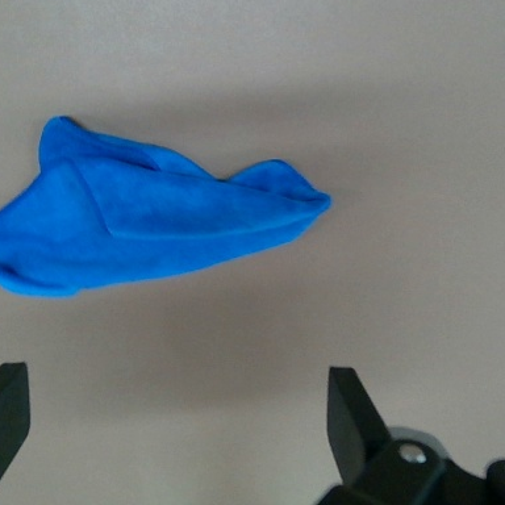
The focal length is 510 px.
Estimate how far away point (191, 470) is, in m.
0.539
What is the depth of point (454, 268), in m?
0.484
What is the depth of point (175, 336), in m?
0.495
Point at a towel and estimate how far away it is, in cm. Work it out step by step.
Position in the image: (117, 209)
Edge pixels: (107, 284), (135, 143)
Size in the image = √((135 − 107)² + (284 − 143)²) = 144 px
True size ≈ 12.8 cm
Distance from the camera = focal length × true size ÷ size in the image = 510 × 12.8 ÷ 144 = 45.3 cm
